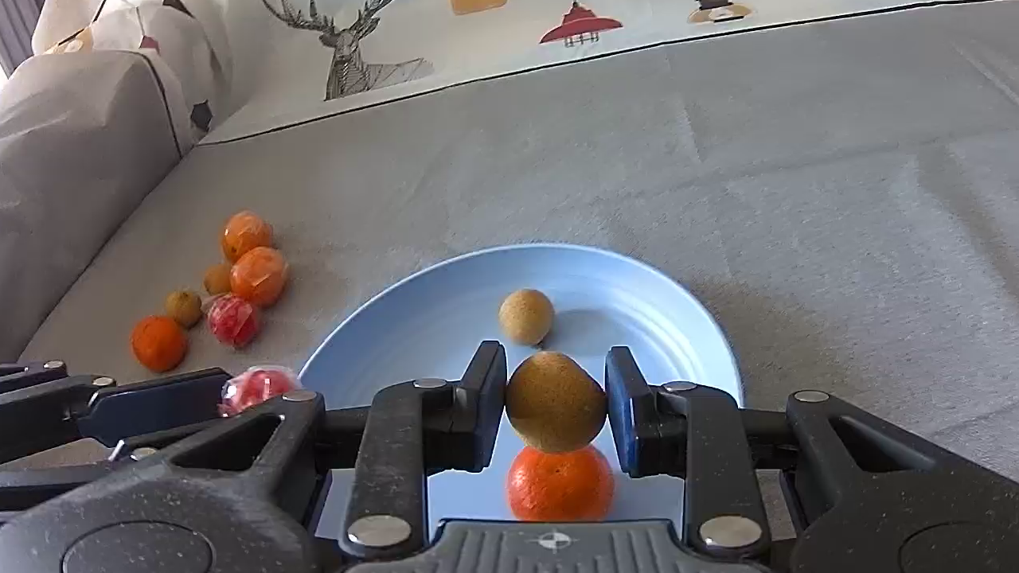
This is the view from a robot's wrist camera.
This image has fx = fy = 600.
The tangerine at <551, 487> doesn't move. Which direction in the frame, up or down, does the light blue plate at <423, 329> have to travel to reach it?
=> down
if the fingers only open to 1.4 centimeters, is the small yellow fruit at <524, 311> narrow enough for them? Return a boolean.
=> False
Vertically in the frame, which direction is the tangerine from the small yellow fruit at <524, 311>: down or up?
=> down
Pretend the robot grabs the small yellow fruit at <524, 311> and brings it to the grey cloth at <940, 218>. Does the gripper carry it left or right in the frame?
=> right
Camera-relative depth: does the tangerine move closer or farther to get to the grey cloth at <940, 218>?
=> farther
